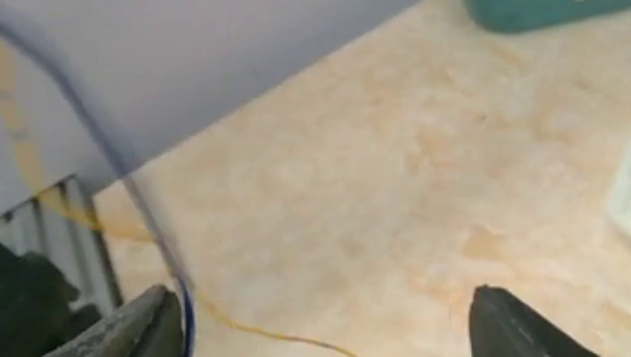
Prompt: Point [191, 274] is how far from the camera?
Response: 61.9 centimetres

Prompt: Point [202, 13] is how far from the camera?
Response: 76.4 centimetres

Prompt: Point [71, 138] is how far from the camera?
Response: 77.5 centimetres

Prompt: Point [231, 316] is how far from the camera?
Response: 56.7 centimetres

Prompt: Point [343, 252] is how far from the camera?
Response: 57.0 centimetres

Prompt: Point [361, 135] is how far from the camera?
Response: 66.5 centimetres

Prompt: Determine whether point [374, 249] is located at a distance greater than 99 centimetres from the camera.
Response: No

